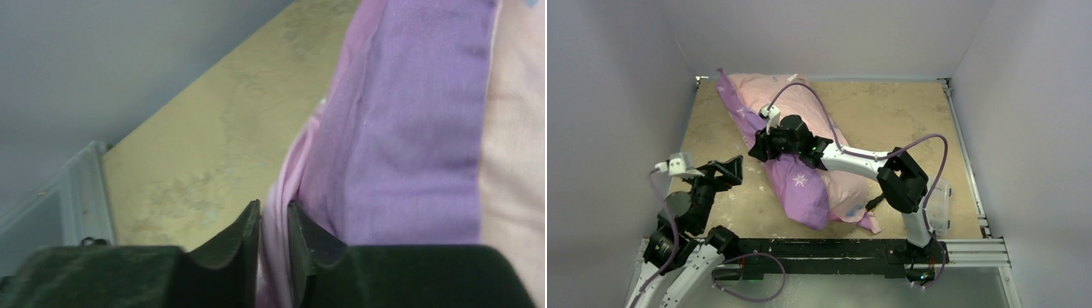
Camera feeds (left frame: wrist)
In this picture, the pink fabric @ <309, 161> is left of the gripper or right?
right
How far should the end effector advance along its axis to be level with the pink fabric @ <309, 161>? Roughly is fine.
0.03 meters
